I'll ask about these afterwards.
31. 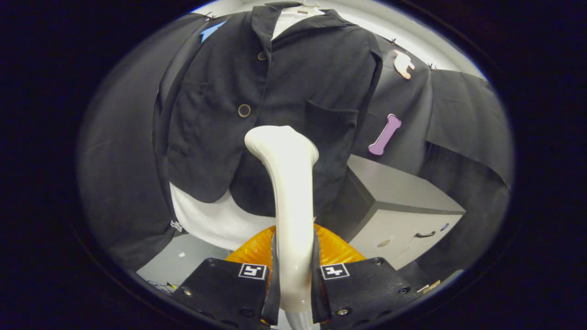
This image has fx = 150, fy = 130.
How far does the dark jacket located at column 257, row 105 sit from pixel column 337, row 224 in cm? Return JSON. {"value_cm": 27.7}
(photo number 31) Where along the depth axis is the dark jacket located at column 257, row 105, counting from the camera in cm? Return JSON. {"value_cm": 19.2}
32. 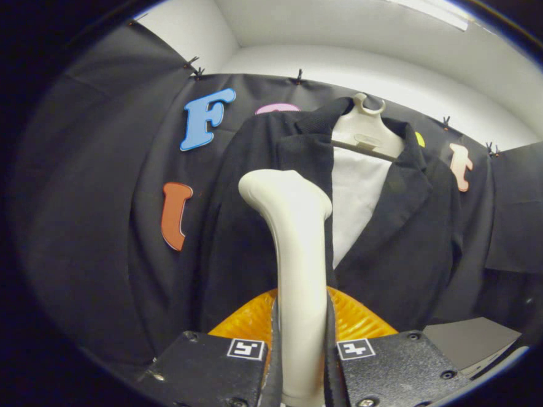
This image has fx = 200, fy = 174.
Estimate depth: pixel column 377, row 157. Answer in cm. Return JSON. {"value_cm": 24.7}
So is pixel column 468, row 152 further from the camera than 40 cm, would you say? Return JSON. {"value": true}
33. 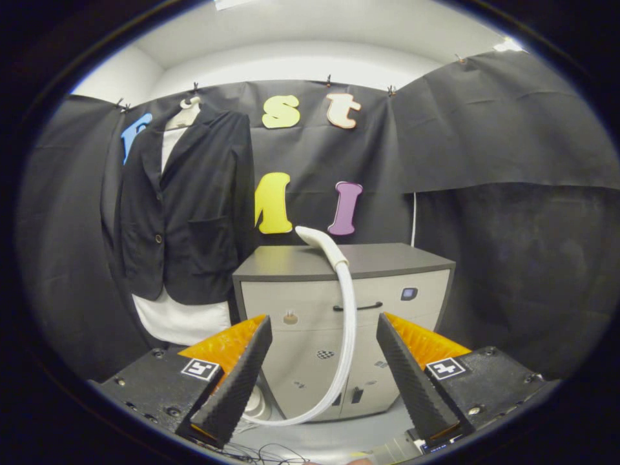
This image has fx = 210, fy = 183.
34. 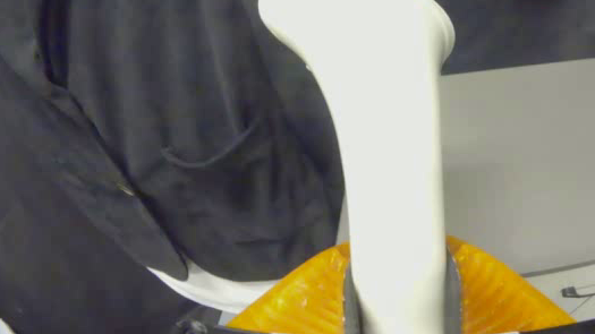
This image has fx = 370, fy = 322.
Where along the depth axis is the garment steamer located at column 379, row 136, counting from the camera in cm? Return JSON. {"value_cm": 11.9}
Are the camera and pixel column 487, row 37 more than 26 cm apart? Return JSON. {"value": true}
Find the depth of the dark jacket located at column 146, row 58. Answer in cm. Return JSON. {"value_cm": 28.4}
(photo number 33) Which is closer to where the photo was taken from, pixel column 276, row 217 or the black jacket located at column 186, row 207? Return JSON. {"value": "black jacket located at column 186, row 207"}
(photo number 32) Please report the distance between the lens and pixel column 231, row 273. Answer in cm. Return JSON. {"value_cm": 21.0}
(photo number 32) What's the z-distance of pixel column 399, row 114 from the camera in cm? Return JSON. {"value_cm": 70.4}
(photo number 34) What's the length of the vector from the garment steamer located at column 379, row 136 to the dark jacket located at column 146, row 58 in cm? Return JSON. {"value_cm": 24.3}
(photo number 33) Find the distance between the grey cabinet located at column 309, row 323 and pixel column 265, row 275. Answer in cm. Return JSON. {"value_cm": 15.0}
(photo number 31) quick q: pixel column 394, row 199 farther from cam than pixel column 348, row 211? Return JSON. {"value": false}
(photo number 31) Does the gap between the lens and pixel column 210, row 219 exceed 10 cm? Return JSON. {"value": true}
